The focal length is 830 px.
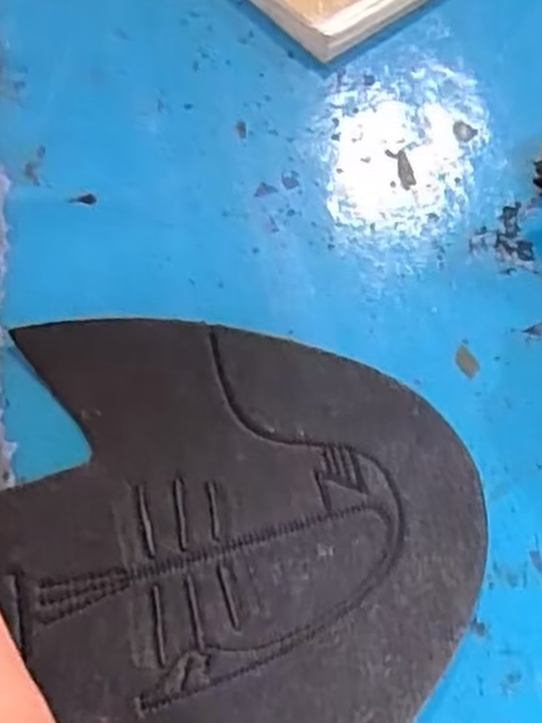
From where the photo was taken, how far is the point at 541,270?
331 mm

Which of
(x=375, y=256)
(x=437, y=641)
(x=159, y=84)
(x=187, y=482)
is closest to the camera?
(x=437, y=641)

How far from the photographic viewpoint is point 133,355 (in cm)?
31.7

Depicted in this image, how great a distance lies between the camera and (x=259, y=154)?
0.369m

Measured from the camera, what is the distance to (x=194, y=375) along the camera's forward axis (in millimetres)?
311

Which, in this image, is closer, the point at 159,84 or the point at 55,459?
the point at 55,459

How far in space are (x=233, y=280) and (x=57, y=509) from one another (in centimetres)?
11.1

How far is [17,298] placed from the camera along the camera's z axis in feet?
1.118

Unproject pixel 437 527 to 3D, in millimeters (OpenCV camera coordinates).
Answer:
(57, 57, 281)

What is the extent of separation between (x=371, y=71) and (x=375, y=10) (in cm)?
3.2

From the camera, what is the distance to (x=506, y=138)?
1.190 feet

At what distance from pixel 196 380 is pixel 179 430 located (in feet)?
0.065

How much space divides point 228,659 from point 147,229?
177 mm

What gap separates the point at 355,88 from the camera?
15.06 inches

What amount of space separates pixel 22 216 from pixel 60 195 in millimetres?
18

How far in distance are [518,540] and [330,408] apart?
3.17 inches

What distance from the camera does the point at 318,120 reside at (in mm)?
373

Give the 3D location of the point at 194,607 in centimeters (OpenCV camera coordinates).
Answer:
(-2.4, 8.0, 27.6)

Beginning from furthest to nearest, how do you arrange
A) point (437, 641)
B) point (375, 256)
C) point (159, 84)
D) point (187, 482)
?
1. point (159, 84)
2. point (375, 256)
3. point (187, 482)
4. point (437, 641)

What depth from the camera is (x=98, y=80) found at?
0.404 meters

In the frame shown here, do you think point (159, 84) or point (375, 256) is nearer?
point (375, 256)

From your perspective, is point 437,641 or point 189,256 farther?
point 189,256

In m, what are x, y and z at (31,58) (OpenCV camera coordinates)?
(-0.115, -0.147, 0.411)
